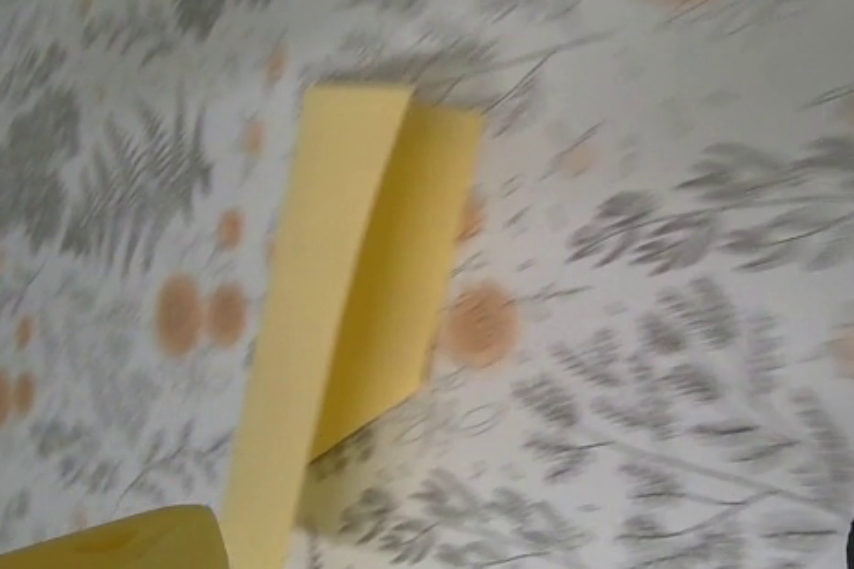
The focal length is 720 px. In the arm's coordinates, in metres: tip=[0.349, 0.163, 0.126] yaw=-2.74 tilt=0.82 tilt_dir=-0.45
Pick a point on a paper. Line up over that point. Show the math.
Paper: pixel (391, 245)
Going straight down, the gripper lands at: (790, 445)
Error right in the image ≈ -0.141 m
Error up in the image ≈ 0.067 m
Image right, in the arm's axes = (cos(yaw), sin(yaw)) = (cos(-2.74), sin(-2.74)) = (-0.920, -0.391)
Image up, in the arm's axes = (-sin(yaw), cos(yaw)) = (0.391, -0.920)
Move = error right × image right + error up × image up = -0.141 × (-0.920, -0.391) + 0.067 × (0.391, -0.920) = (0.156, -0.007) m
Target = tip + move = (0.349, 0.163) + (0.156, -0.007) = (0.505, 0.156) m
Length of the move = √(0.156² + (-0.007)²) = 0.156 m
Already lined up (within 0.02 m)? 0.156 ≥ 0.02, so no
